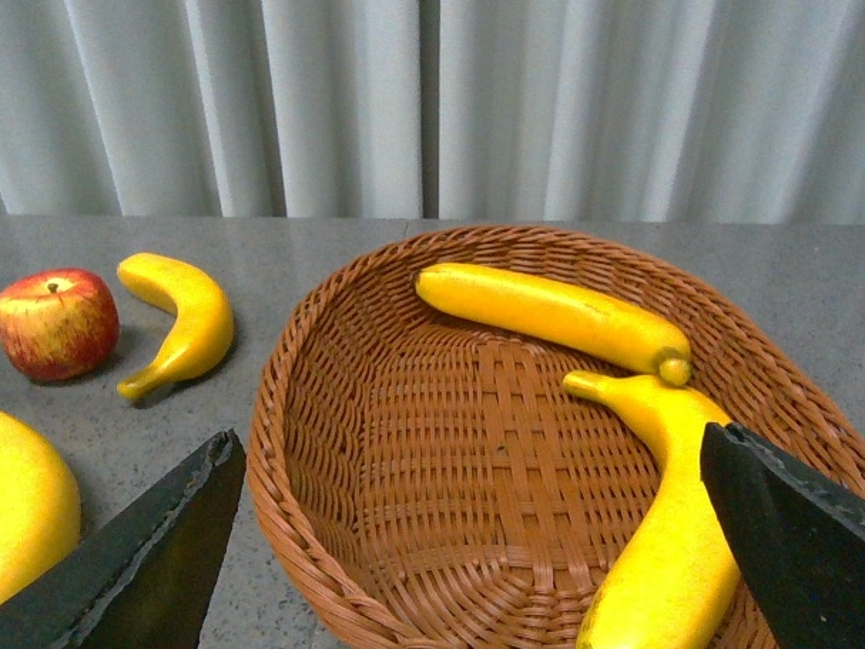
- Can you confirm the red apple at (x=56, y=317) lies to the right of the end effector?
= no
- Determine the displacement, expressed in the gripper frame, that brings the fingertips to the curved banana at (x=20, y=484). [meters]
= left by 0.185, down by 0.125, forward by 0.105
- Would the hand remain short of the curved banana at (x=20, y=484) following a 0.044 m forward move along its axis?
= yes
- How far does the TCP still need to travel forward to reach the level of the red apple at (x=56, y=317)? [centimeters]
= 23.1
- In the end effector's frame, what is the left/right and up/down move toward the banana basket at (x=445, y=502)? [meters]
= right by 0.009, down by 0.148
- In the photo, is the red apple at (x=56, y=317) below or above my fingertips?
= above
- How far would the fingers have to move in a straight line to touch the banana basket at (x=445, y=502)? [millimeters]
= 188
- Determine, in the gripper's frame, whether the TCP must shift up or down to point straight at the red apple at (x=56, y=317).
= down
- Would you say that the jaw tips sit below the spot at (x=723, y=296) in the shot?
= yes
